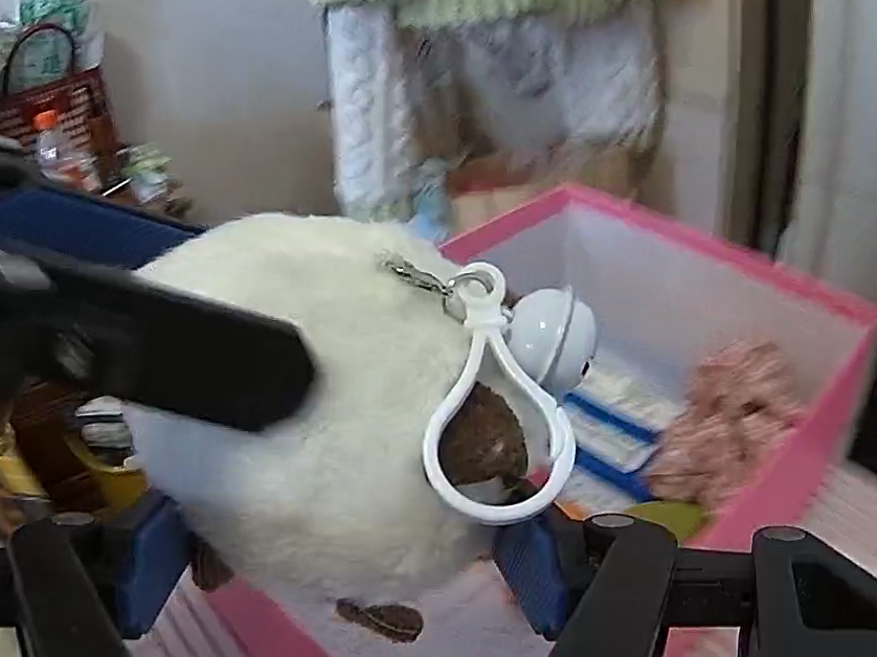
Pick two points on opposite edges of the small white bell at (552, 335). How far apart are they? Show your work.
True span: about 1.6 cm
Edges: (519, 302), (586, 368)
Span in the image = sqrt((586 - 519)^2 + (368 - 302)^2) = 94 px
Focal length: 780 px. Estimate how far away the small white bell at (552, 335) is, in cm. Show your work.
Depth = focal length * true span / span in the image = 780 * 1.6 / 94 = 13.3 cm
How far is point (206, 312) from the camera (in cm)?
11.2
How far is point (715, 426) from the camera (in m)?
0.341
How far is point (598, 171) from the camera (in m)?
1.194
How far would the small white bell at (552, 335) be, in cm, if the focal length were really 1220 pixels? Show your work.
Depth = focal length * true span / span in the image = 1220 * 1.6 / 94 = 20.8 cm
